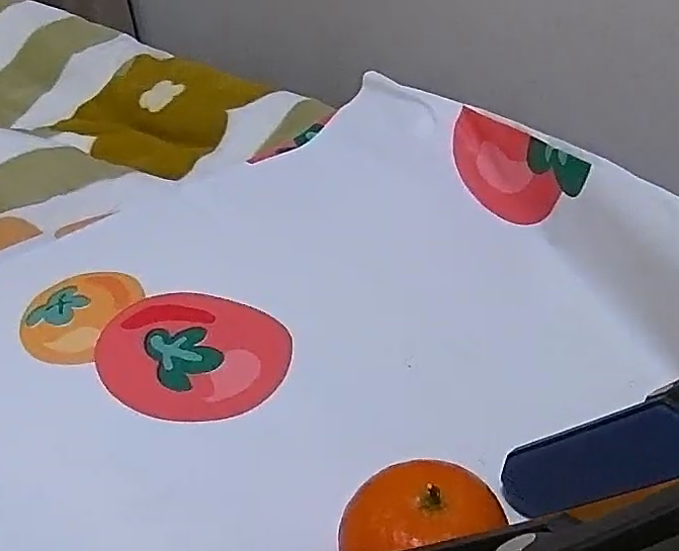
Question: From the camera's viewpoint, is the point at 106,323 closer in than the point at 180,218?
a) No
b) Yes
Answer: b) Yes

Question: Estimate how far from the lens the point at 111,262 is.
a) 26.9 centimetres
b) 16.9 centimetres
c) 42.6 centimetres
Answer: a) 26.9 centimetres

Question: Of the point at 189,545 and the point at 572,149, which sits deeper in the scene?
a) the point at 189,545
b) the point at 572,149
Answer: b) the point at 572,149

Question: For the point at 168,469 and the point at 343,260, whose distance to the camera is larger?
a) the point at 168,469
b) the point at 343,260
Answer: b) the point at 343,260

